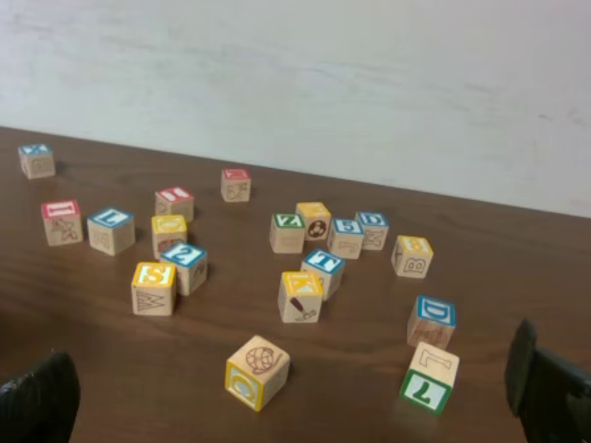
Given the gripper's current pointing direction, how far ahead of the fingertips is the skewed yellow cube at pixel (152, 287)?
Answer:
20.4 cm
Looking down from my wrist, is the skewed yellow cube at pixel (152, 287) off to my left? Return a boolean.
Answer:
true
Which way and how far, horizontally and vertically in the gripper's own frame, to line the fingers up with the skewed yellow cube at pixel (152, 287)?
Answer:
left by 10.5 cm; down by 10.0 cm
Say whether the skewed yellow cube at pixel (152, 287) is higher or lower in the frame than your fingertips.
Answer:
higher
